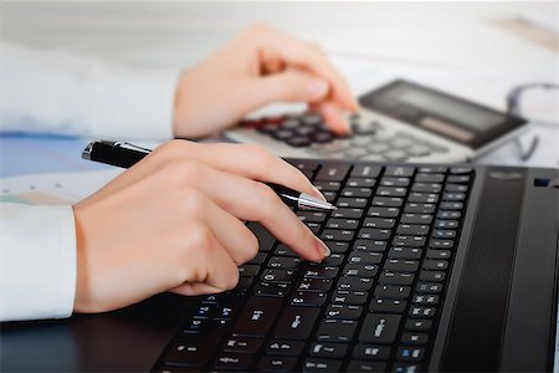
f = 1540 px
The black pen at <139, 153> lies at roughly 30.6 inches from the camera.
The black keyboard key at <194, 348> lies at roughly 25.9 inches from the camera.
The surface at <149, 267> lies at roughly 26.9 inches from the camera.
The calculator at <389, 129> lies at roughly 36.6 inches from the camera.
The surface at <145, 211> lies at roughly 27.5 inches from the camera.
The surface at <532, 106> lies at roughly 38.6 inches from the camera.
